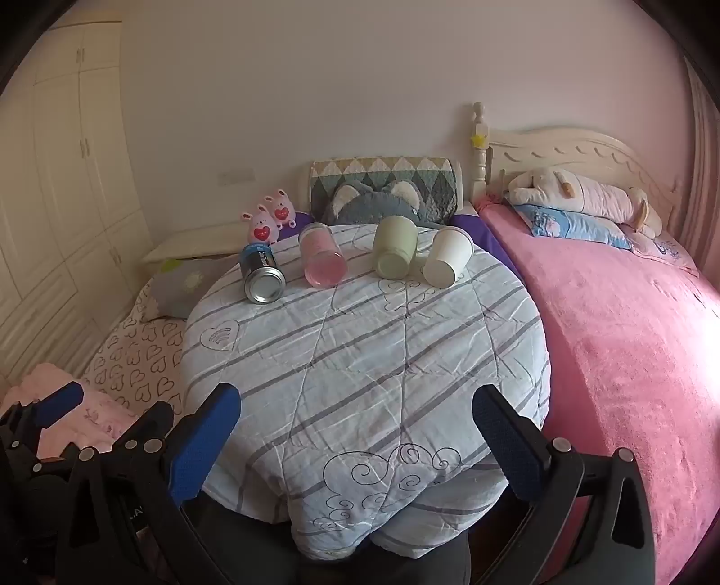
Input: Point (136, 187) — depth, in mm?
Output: Around 1503 millimetres.
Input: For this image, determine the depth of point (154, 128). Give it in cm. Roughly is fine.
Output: Close to 122 centimetres.
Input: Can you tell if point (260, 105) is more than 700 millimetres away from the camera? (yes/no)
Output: Yes.
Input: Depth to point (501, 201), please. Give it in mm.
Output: Roughly 1220 millimetres from the viewpoint.
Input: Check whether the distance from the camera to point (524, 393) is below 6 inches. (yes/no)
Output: No.
